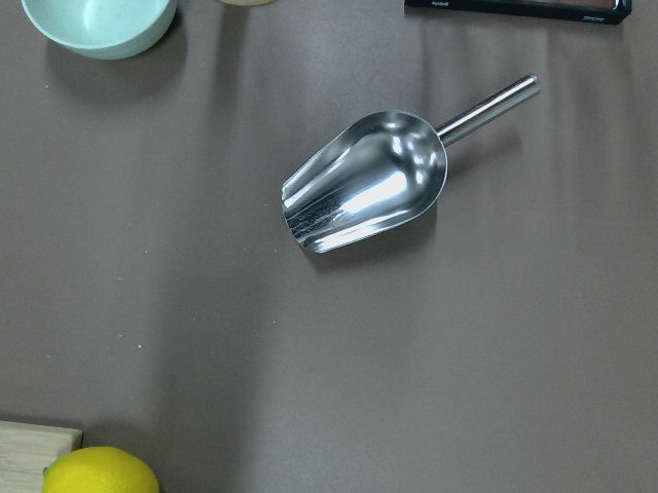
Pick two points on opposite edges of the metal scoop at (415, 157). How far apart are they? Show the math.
Physical size ≈ 8.3 cm
Edges: (392, 111), (436, 198)
Size in the image = √((436 − 392)² + (198 − 111)²) = 97 px
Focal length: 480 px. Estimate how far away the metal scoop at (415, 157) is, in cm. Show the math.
Depth = focal length × physical size ÷ size in the image = 480 × 8.3 ÷ 97 = 41.1 cm
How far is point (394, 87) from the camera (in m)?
0.45
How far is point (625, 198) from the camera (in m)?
0.43
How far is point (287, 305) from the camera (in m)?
0.42
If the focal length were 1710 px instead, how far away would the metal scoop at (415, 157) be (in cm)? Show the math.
Depth = focal length × physical size ÷ size in the image = 1710 × 8.3 ÷ 97 = 146.3 cm
